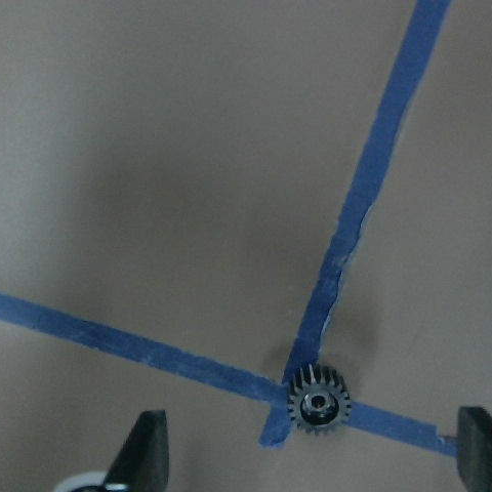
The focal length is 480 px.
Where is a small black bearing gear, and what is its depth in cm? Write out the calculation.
Pixel: (318, 397)
Edge pixels: (319, 365), (319, 433)
Span in pixels = 433 - 365 = 68 px
True span ≈ 2.3 cm
Distance = focal length · true span / span in pixels = 480 · 2.3 / 68 = 16.2 cm
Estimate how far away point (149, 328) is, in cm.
16.9
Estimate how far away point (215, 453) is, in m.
0.177
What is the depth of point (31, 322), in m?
0.170
